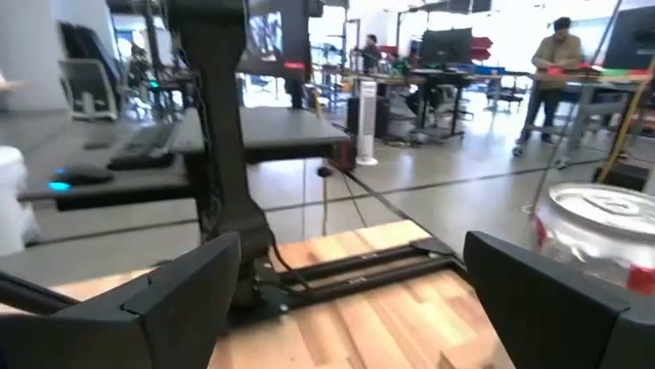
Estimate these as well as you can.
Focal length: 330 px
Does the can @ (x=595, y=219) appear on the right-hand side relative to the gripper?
yes
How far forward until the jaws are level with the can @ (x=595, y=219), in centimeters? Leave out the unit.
3.8
